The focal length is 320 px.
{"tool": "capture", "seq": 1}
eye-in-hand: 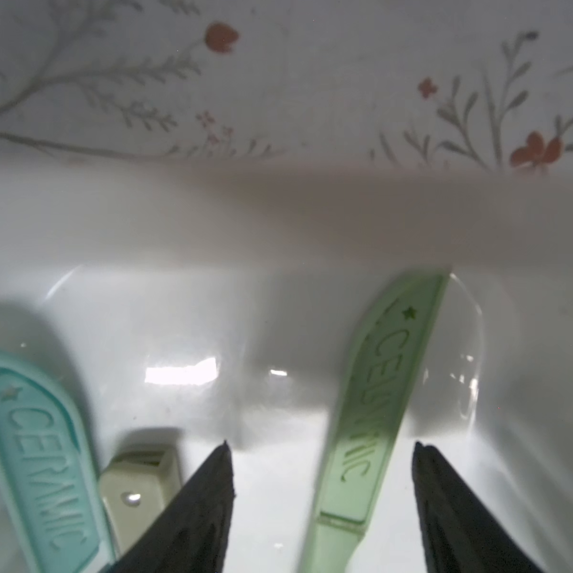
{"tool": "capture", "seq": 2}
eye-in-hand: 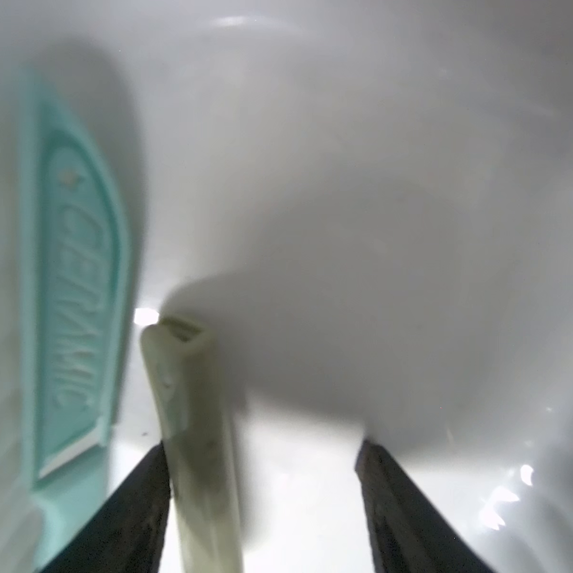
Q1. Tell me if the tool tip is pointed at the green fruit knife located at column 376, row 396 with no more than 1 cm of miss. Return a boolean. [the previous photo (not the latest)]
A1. False

